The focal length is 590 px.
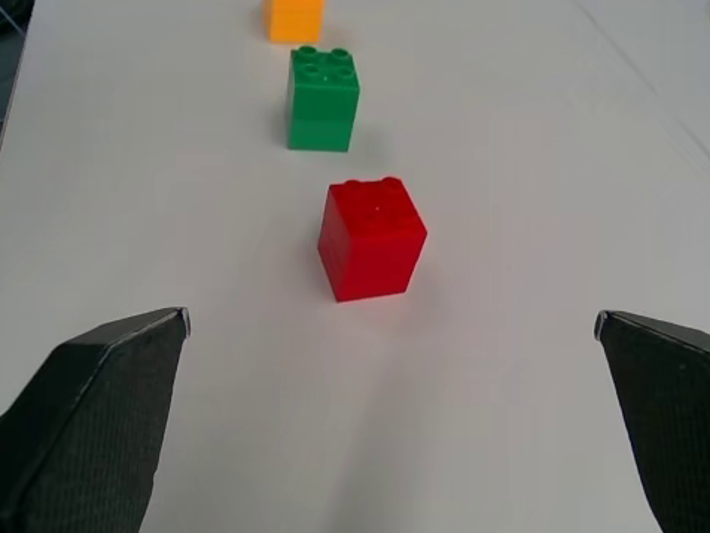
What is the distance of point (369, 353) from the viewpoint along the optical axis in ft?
0.739

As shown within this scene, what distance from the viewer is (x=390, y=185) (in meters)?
0.234

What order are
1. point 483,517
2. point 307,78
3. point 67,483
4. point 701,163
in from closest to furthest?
point 67,483 < point 483,517 < point 307,78 < point 701,163

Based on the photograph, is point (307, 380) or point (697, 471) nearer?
point (697, 471)

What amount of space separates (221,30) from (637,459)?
33.8cm

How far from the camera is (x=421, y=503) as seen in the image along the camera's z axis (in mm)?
189

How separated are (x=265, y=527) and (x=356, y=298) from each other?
0.318ft

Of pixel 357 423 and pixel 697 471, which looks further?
pixel 357 423

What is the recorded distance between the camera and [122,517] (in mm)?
73

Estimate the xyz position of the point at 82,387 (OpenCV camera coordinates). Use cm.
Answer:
(-3.0, 1.4, 6.6)

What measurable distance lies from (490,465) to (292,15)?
0.895 feet

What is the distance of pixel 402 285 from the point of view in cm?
24.2

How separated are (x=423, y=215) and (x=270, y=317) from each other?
95mm

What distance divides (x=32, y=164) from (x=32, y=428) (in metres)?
0.235

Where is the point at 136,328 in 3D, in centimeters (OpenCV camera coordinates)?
(-3.0, 0.8, 8.1)

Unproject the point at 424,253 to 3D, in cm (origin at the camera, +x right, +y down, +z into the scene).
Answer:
(3.2, -0.6, 26.4)

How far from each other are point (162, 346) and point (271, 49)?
296 mm

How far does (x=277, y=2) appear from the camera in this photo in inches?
13.35

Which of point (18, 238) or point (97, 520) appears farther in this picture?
point (18, 238)

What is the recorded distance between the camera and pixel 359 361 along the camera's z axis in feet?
0.729

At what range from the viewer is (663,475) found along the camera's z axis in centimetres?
7.9

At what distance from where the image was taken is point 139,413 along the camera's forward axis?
7.9 centimetres

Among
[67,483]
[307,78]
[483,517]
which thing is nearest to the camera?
[67,483]
